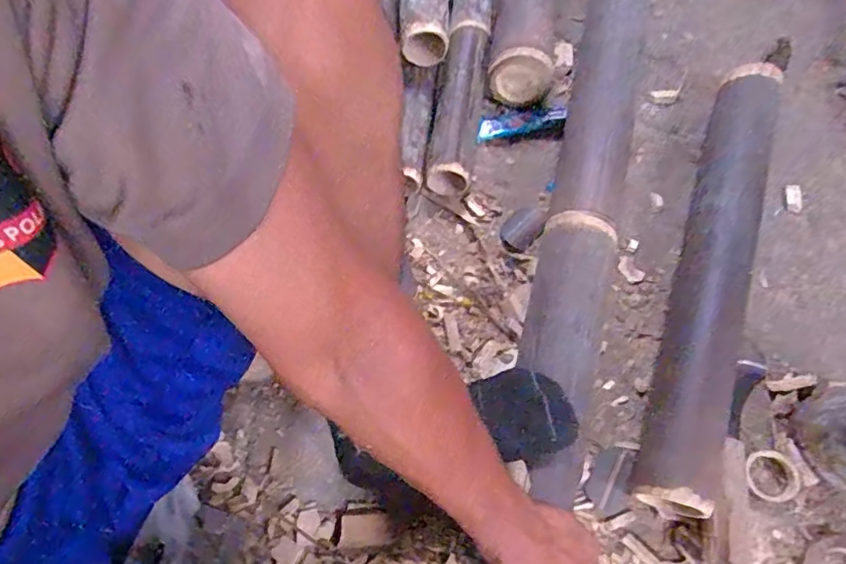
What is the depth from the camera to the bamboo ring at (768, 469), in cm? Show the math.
Edges: (745, 477), (801, 477)
Real span parallel to the image plane ~ 5.7 cm
Span in pixels = 801 - 745 = 56 px
Focal length ~ 560 px
Distance = focal length * real span / span in pixels = 560 * 5.7 / 56 = 57.0 cm
